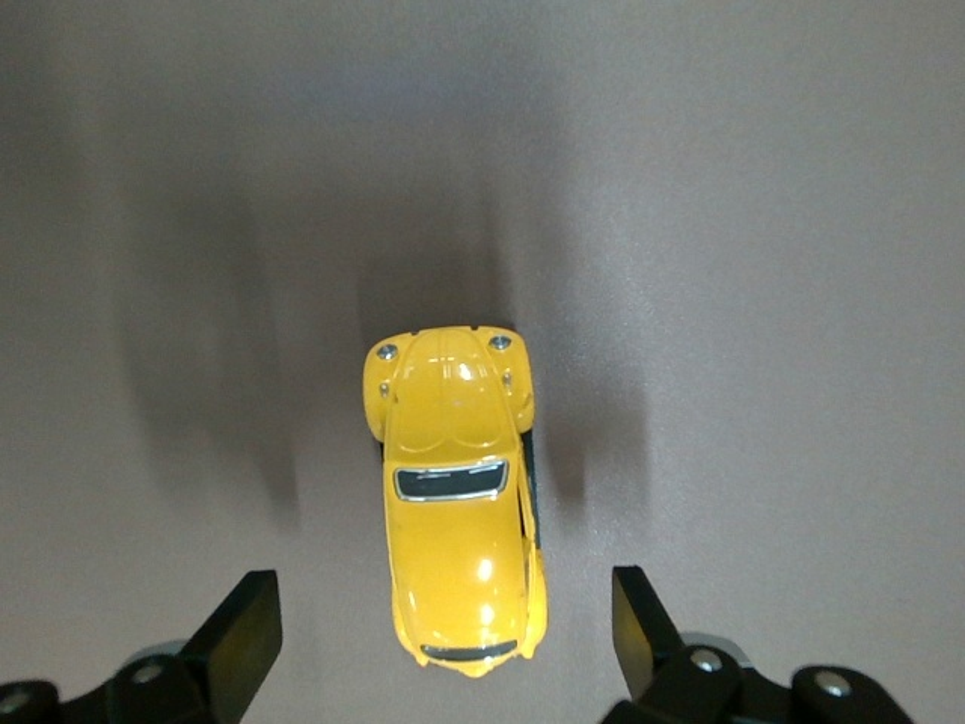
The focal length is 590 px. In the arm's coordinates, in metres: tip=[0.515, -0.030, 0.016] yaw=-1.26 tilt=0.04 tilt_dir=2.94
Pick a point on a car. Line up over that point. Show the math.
Car: pixel (453, 515)
Where the gripper would land: (447, 576)
Offset right in the picture ≈ 0.003 m
Offset up in the picture ≈ 0.023 m
Picture right, in the arm's axes = (cos(yaw), sin(yaw)) = (cos(-1.26), sin(-1.26)) = (0.306, -0.952)
Picture up, in the arm's axes = (-sin(yaw), cos(yaw)) = (0.952, 0.306)
Move = offset right · picture right + offset up · picture up = 0.003 · (0.306, -0.952) + 0.023 · (0.952, 0.306) = (0.023, 0.004) m
Target = tip + move = (0.515, -0.030) + (0.023, 0.004) = (0.538, -0.026) m
Length of the move = √(0.023² + 0.004²) = 0.023 m
Lined up already (within 0.02 m)? 0.023 ≥ 0.02, so no
